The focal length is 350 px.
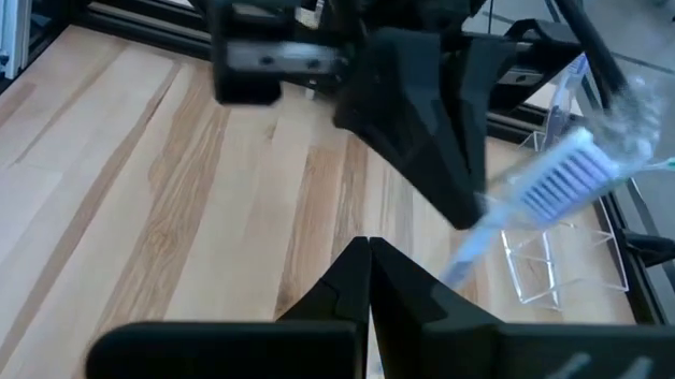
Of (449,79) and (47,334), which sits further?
(47,334)

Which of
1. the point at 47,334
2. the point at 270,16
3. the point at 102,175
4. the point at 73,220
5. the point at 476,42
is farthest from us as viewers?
the point at 102,175

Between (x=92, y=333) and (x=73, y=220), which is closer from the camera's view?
(x=92, y=333)

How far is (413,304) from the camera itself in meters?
0.06

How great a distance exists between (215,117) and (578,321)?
0.47 meters

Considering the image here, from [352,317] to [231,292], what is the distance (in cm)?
27.4

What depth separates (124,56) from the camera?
1.384 feet

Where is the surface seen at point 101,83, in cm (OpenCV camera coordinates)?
(-26.9, -12.1, 39.3)

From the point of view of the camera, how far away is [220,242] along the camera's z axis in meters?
0.33

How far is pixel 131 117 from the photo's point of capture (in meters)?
0.38

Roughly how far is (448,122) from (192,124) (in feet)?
1.09

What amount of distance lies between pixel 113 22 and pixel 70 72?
0.09 m

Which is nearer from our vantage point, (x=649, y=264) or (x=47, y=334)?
(x=47, y=334)

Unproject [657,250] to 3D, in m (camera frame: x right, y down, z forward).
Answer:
(0.393, 0.075, 0.426)

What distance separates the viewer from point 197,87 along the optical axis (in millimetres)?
424

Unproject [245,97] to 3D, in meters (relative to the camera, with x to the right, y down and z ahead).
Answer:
(-0.042, -0.043, 0.161)

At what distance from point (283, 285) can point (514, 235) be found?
11.13 inches

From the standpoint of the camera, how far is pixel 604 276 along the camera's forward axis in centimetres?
42.0

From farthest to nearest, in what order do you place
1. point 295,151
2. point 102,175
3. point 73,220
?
point 295,151, point 102,175, point 73,220

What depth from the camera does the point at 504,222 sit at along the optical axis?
0.14 meters

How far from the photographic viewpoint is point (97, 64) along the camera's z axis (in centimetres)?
40.5

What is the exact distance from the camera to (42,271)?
0.916 feet

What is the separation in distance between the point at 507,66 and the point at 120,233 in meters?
0.33
